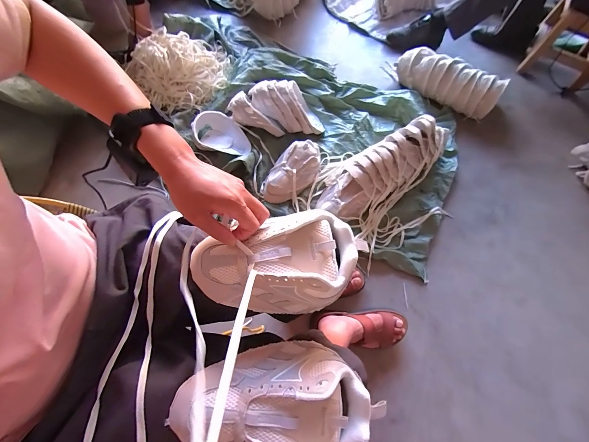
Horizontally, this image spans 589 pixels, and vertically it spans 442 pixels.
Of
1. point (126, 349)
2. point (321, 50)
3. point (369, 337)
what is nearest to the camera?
point (126, 349)

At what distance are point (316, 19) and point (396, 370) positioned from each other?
1511 millimetres

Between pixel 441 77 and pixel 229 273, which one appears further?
pixel 441 77

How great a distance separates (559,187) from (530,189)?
113 millimetres

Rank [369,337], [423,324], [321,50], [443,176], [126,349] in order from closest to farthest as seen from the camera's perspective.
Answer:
[126,349], [369,337], [423,324], [443,176], [321,50]

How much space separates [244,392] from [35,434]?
243 mm

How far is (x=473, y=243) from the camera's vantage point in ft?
3.091

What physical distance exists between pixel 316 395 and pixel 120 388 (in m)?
0.242

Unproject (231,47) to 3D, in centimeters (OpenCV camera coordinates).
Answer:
(-27.2, -74.9, 115.2)

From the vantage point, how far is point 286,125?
3.288ft

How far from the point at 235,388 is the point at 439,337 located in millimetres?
719

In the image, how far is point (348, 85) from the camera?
3.583 feet

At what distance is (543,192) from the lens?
1035 mm

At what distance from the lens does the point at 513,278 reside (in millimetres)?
901

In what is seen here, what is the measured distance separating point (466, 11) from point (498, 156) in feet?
1.988

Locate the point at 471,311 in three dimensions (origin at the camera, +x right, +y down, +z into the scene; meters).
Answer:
(0.563, 0.288, 0.847)

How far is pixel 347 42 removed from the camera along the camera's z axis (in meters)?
1.277

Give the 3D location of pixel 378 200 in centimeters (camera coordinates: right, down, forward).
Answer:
(28.2, -6.9, 90.2)

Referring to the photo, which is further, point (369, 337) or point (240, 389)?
point (369, 337)

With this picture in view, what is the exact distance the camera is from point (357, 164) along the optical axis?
823 millimetres

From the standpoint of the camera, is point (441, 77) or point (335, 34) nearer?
point (441, 77)

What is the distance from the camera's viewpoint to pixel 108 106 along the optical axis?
1.019 feet

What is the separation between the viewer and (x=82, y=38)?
0.994 ft
